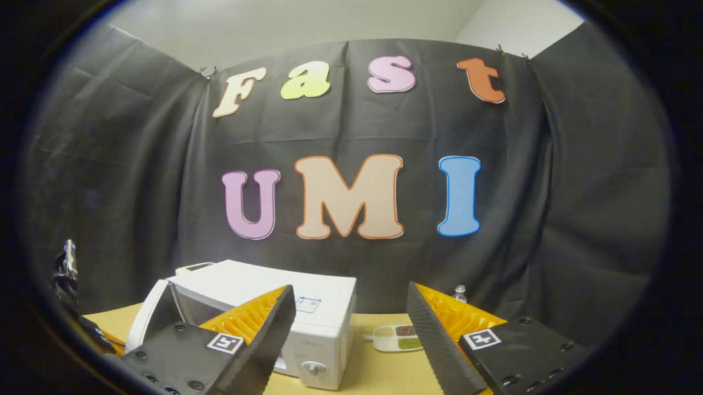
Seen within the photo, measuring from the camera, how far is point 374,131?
2.500ft

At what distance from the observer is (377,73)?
78.3 cm

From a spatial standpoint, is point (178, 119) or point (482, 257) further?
point (178, 119)

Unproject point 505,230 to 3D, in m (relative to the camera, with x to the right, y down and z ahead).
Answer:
(0.578, 0.139, 0.652)

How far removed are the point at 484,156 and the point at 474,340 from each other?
2.619 feet

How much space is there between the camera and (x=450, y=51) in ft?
2.38

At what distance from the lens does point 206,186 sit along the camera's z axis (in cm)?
86.9

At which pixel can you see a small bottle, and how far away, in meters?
(460, 294), 0.559 meters

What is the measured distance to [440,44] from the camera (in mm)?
739

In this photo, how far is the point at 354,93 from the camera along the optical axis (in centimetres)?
79.1

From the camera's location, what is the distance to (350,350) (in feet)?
1.61

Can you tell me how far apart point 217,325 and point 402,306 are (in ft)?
2.62

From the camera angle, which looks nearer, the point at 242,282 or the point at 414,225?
the point at 242,282

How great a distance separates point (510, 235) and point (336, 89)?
0.96 metres

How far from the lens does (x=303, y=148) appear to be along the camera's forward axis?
2.590ft

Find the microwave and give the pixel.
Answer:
(321, 316)

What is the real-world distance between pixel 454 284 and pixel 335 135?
0.78m

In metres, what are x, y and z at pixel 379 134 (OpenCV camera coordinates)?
(0.102, -0.261, 0.758)

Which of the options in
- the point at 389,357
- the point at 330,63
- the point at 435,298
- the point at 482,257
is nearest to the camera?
the point at 435,298
